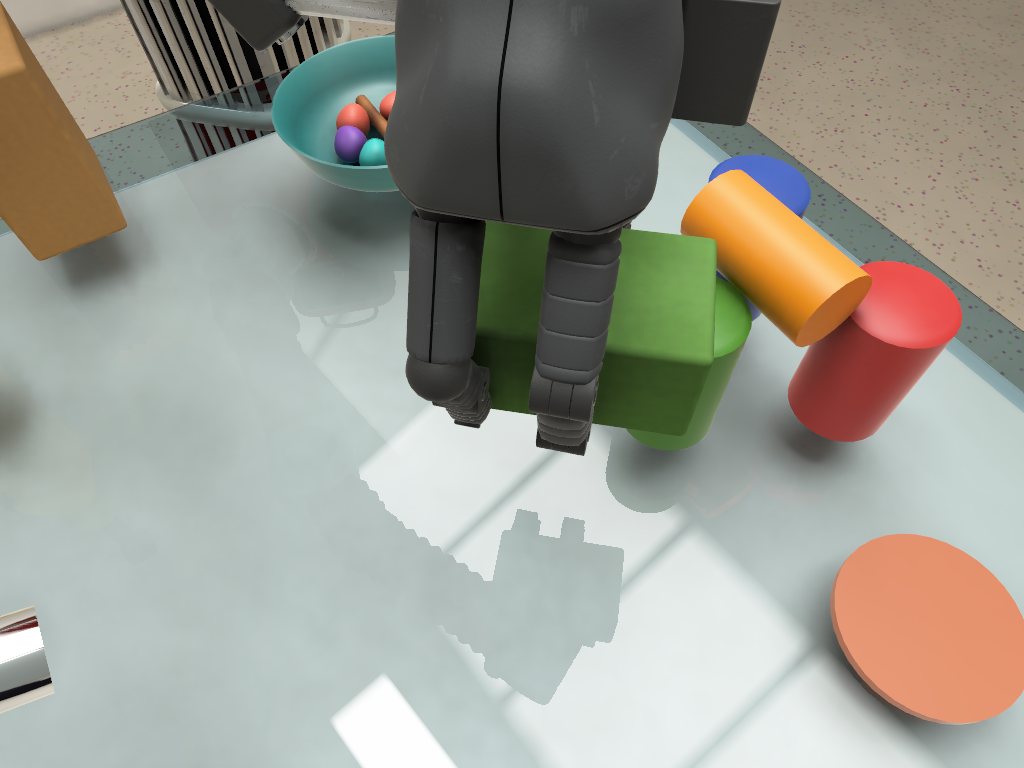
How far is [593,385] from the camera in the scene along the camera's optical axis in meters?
0.194

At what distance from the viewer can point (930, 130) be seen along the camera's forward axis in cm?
183.1

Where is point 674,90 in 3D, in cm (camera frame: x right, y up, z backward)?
(3.8, 6.8, -16.5)

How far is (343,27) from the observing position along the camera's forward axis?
1025 mm

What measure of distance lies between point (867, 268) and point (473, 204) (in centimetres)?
26.9

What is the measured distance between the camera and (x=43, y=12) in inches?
85.24

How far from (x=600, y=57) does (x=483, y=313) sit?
0.340 ft

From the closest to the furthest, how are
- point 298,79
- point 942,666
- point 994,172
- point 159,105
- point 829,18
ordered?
point 942,666 → point 298,79 → point 994,172 → point 159,105 → point 829,18

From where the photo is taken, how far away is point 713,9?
154 mm

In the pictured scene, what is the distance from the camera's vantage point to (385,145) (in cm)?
17.3

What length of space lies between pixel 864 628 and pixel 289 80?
0.523 meters

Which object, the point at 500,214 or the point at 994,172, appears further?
the point at 994,172

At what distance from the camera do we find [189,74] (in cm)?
89.5

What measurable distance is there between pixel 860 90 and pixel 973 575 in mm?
1952

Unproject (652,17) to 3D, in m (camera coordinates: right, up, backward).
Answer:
(0.029, 0.076, -0.146)

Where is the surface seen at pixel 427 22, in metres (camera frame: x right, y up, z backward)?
(-0.018, 0.077, -0.150)

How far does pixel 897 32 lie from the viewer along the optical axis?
208.2 cm

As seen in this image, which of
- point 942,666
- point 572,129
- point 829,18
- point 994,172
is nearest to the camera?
point 572,129

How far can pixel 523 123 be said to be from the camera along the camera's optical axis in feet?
0.472

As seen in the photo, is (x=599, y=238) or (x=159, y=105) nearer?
(x=599, y=238)

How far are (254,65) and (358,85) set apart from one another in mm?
411

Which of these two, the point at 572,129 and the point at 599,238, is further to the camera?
the point at 599,238

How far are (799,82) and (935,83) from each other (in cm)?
36.7
